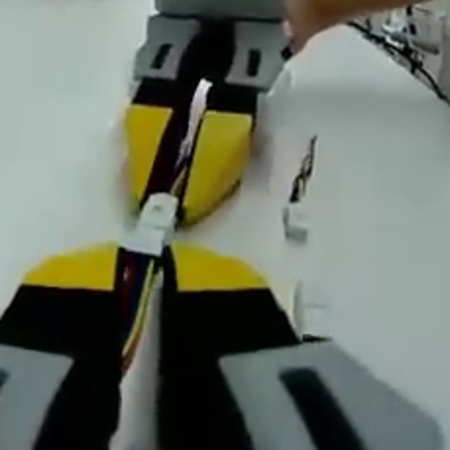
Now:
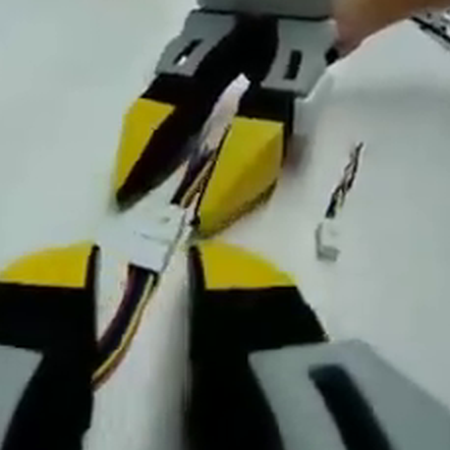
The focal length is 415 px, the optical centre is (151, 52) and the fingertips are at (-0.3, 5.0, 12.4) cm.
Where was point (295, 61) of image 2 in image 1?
[254, 60]
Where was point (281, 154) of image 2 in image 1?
[249, 145]
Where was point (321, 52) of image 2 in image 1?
[277, 50]
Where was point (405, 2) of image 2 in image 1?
[354, 4]
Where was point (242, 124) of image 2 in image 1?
[214, 118]
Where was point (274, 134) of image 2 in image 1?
[246, 126]
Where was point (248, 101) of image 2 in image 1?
[214, 97]
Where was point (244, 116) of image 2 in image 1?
[214, 111]
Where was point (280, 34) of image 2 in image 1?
[237, 35]
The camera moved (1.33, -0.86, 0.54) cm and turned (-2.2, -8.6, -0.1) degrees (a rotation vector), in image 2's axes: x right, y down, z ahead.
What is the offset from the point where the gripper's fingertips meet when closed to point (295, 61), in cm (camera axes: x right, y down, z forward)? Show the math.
In image 1: (254, 60)
Lens distortion: too large to triangulate
Depth by eye ≈ 20.1 cm
Right of the camera ≈ 7.3 cm
Down from the camera ≈ 0.5 cm
From the fingertips = (right, down, depth) - fingertips = (7.3, 0.5, 20.1) - (-0.3, 5.0, 12.4) = (7.6, -4.5, 7.7) cm
Would the fingertips close on that exact spot? no
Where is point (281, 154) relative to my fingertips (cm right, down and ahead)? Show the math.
In image 1: (249, 145)
Lens distortion: too large to triangulate
Depth by eye ≈ 16.7 cm
Right of the camera ≈ 5.6 cm
Down from the camera ≈ 4.3 cm
From the fingertips = (right, down, depth) - fingertips = (5.6, 4.3, 16.7) - (-0.3, 5.0, 12.4) = (5.9, -0.7, 4.3) cm
Would the fingertips close on that exact spot? no
